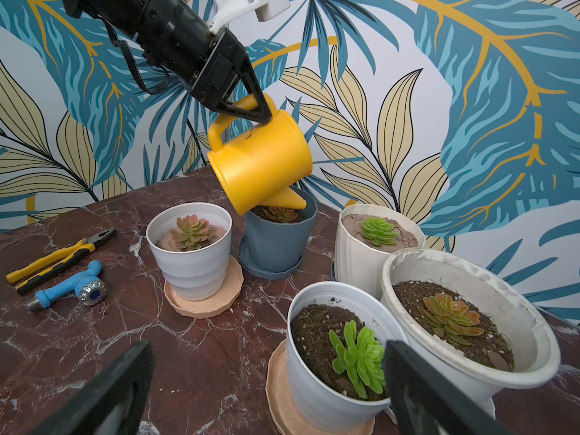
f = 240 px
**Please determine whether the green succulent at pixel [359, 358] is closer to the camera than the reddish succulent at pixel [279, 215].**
yep

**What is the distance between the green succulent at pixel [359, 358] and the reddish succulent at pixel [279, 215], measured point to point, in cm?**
Somewhere around 25.6 cm.

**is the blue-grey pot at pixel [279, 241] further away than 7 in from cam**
yep

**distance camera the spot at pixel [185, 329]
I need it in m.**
Close to 0.364 m.

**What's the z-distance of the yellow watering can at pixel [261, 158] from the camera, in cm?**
Roughly 31.8 cm.

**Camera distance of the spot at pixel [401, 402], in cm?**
Somewhere near 9.0 cm.

